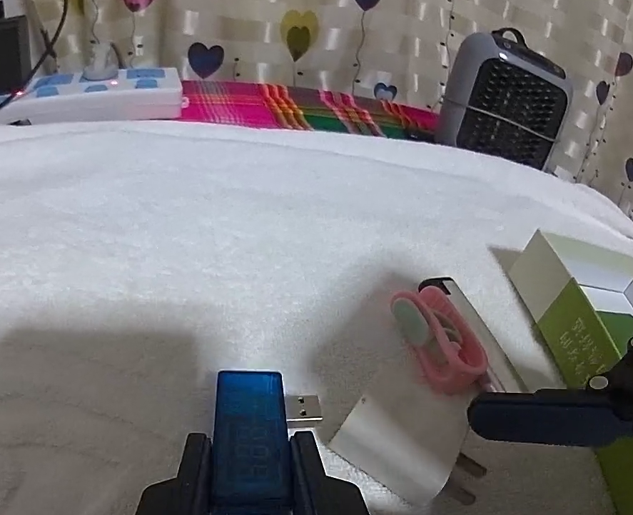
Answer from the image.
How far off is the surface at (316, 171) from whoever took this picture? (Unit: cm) approx. 27.1 cm
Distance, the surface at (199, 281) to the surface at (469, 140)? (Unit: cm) approx. 29.0 cm
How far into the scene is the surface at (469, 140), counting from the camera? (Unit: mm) approx. 367 mm
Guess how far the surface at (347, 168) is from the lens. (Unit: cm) approx. 28.4 cm
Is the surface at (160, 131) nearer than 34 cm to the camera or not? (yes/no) yes
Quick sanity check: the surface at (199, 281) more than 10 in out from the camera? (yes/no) no
